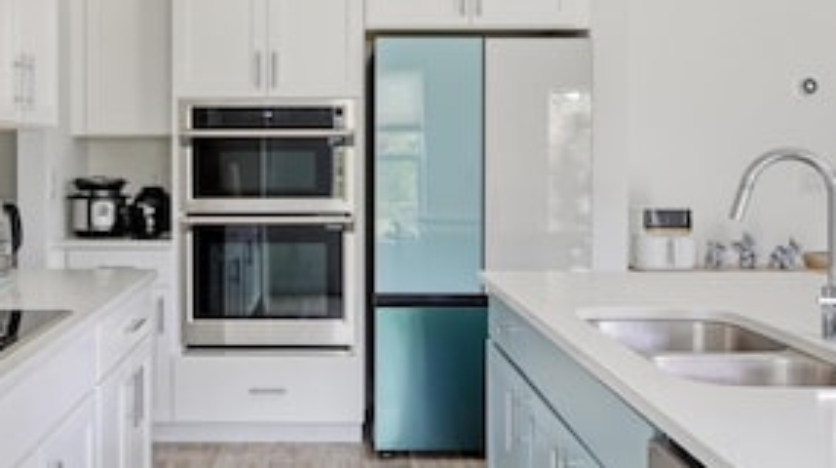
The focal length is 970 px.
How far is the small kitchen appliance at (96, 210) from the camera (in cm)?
425.0
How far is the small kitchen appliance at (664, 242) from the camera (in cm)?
424.6
